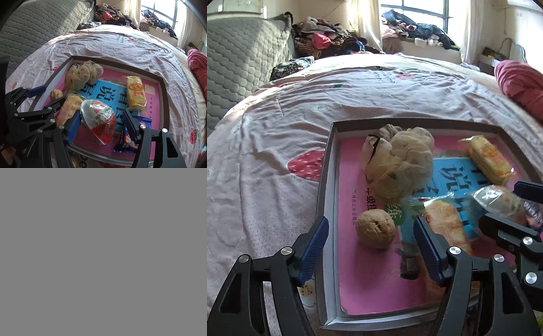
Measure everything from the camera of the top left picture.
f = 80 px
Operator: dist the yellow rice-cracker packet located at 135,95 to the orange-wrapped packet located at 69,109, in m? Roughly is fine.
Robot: 0.13m
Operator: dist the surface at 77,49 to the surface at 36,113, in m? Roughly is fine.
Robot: 0.32m
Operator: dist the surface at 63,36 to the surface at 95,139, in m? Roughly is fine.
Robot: 0.71m
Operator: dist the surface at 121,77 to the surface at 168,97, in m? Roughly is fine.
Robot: 0.16m
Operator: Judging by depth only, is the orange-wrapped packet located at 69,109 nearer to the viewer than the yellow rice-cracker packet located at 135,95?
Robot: yes
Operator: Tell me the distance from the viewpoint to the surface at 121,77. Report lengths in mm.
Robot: 216mm
